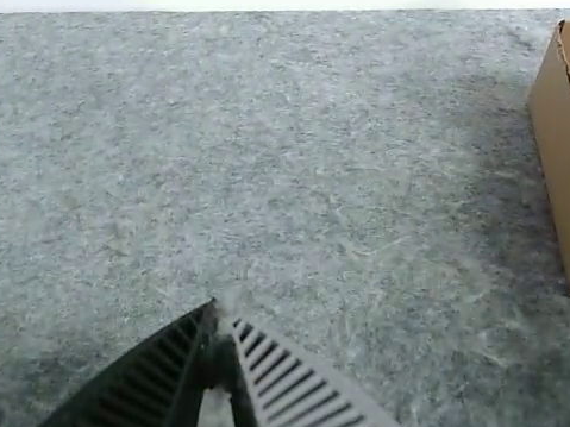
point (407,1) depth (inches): 17
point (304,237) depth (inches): 11
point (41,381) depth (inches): 8
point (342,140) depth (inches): 13
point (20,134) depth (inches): 13
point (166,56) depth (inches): 15
